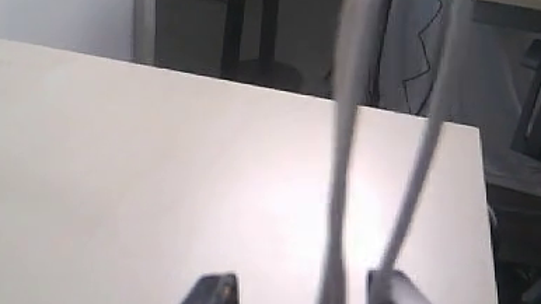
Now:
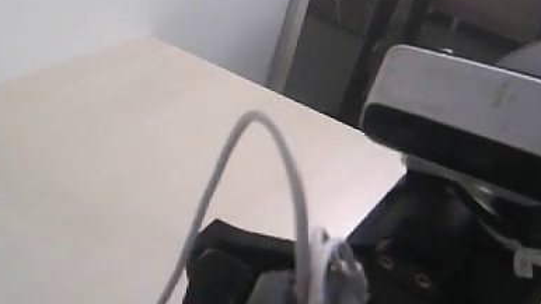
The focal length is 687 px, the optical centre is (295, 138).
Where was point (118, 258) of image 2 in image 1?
out of view
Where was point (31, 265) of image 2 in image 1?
out of view
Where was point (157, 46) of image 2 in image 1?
out of view
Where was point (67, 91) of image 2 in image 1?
out of view
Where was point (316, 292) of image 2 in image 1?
on the gripper
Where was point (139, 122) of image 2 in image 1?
out of view
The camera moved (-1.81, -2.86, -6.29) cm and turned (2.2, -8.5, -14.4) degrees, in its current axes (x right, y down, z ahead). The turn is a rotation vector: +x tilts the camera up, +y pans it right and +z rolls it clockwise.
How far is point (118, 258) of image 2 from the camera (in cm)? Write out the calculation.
Match in image 1: out of view, so can't triangulate
Estimated depth ≈ 63.4 cm
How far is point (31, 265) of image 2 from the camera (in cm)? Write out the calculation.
Match in image 1: out of view, so can't triangulate
Estimated depth ≈ 59.9 cm
